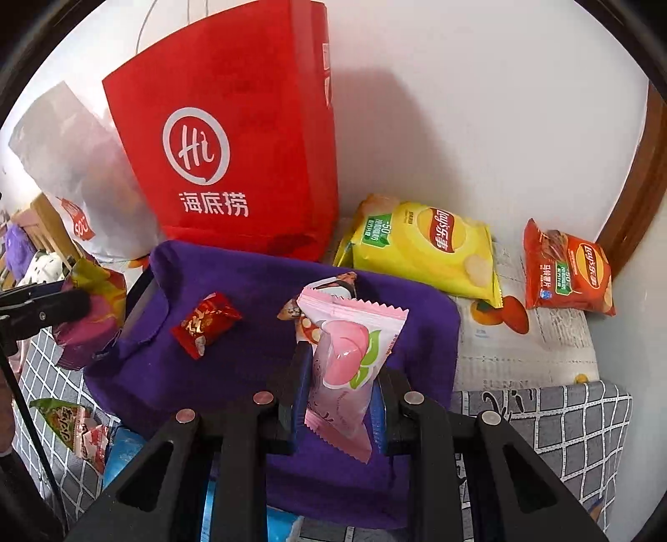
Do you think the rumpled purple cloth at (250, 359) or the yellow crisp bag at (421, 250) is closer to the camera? rumpled purple cloth
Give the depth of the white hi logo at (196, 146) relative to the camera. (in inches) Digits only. 7
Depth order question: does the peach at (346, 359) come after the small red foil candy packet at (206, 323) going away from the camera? Nope
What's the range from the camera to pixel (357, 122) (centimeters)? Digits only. 26
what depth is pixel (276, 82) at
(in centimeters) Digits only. 13
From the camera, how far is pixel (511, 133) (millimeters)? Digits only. 223
